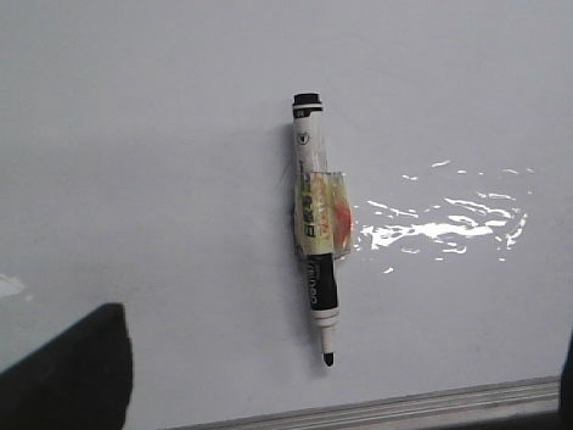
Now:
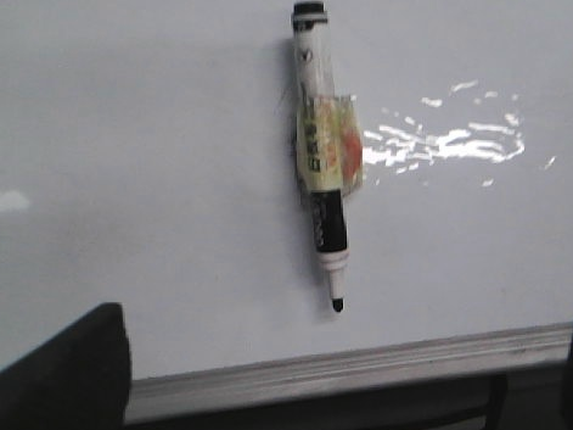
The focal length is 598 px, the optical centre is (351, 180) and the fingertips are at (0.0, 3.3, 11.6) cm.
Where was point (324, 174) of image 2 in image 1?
[318, 239]
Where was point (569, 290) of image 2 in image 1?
[535, 348]
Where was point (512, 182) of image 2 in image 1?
[483, 249]
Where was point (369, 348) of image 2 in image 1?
[358, 403]
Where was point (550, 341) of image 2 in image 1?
[520, 396]
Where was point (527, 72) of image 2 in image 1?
[492, 154]
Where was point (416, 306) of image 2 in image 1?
[400, 362]
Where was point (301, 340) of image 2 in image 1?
[295, 394]
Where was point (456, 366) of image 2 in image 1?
[436, 419]
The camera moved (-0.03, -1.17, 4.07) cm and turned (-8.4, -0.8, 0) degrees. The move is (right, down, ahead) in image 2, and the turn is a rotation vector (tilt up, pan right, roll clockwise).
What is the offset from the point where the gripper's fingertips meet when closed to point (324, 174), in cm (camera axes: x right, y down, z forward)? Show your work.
In image 1: (318, 239)
Lens distortion: small
Corrected for the turn = (318, 239) rotated by (8.4, 0.8, 0) degrees = (326, 151)
Parallax in y = 151 - 174 = -23 px
Pixels from centre = 151 - 180 = -29 px
Depth = (focal length * move down - pixels from centre * move ahead) / parallax = (598 * (-1.17) - (-29) * 4.07) / (-23) = (-699.66 - (-118.03)) / (-23) = -581.63 / (-23) = 25.3 cm
Right of the camera = (x - centre x) * depth / focal length = (324 - 351) * 25.3 / 598 = -1.1 cm
Down from the camera = (y - centre y) * depth / focal length = (174 - 180) * 25.3 / 598 = -0.3 cm
Offset = (right, down, depth) - fingertips = (-1.1, -0.3, 25.3) - (0.0, 3.3, 11.6) = (-1.1, -3.6, 13.7) cm
Would closing now pinch that exact spot? no
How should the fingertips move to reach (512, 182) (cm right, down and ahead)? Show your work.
In image 1: (483, 249)
Lens distortion: small
Corrected for the turn = (483, 249) rotated by (8.4, 0.8, 0) degrees = (491, 161)
Parallax in x = 491 - 512 = -21 px
Pixels from centre = 491 - 351 = 140 px
Depth = (focal length * move right - pixels from centre * move ahead) / parallax = (598 * (-0.03) - 140 * 4.07) / (-21) = (-17.94 - 569.8) / (-21) = -587.74 / (-21) = 28.0 cm
Right of the camera = (x - centre x) * depth / focal length = (512 - 351) * 28.0 / 598 = 7.5 cm
Down from the camera = (y - centre y) * depth / focal length = (182 - 180) * 28.0 / 598 = 0.1 cm
Offset = (right, down, depth) - fingertips = (7.5, 0.1, 28.0) - (0.0, 3.3, 11.6) = (7.5, -3.2, 16.4) cm
Would closing now pinch that exact spot? no
